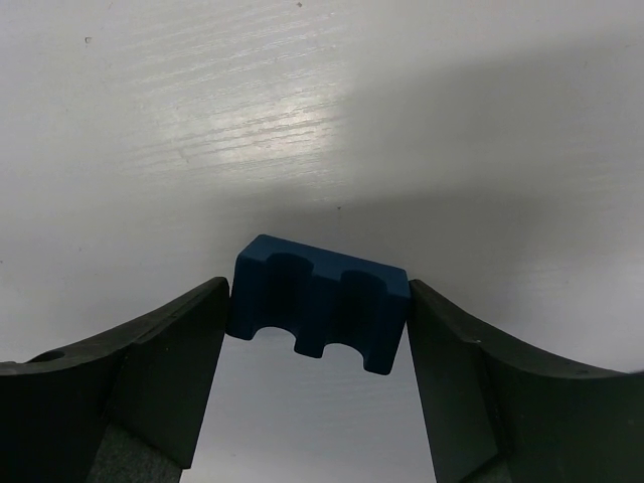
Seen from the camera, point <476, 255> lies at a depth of 149 millimeters.
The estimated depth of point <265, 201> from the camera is 152 millimeters.
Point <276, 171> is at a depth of 148 millimeters.
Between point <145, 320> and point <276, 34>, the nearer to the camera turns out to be point <145, 320>.
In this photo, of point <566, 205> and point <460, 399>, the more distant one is point <566, 205>.
